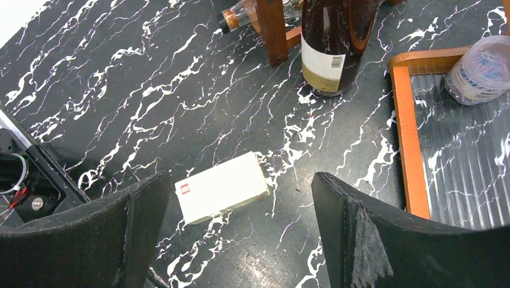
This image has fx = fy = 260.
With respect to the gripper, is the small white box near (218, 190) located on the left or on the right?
left
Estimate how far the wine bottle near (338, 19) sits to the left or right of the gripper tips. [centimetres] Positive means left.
-8.6
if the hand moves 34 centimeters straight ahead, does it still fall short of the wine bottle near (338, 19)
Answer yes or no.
No
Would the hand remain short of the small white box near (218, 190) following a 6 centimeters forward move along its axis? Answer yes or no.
Yes
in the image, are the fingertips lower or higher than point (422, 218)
Higher
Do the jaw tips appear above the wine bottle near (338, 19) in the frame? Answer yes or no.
No
